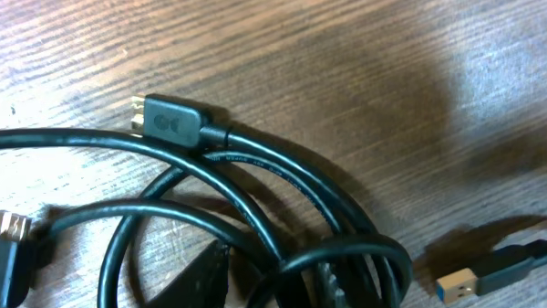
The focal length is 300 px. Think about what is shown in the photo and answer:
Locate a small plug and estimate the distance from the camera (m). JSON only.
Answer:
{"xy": [170, 121], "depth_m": 0.099}

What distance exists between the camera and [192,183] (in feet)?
0.34

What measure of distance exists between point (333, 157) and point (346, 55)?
39mm

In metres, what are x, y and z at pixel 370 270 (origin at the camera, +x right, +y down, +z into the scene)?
(0.035, 0.042, 0.106)

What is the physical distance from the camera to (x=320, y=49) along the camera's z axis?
110mm

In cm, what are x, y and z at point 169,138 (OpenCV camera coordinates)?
(-3.5, -0.5, 10.0)

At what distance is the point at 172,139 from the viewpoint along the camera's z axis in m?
0.10

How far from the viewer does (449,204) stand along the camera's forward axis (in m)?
0.11

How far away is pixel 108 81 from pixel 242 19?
53mm

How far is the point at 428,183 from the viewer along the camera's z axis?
111 millimetres

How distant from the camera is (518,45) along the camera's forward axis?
116 millimetres

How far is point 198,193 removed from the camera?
0.10 m

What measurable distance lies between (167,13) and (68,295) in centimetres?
10.4

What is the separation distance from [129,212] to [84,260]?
0.03 meters

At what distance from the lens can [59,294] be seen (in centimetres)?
10.0

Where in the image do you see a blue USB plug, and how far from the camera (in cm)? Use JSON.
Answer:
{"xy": [479, 276], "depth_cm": 10.0}

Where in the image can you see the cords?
(294,178)
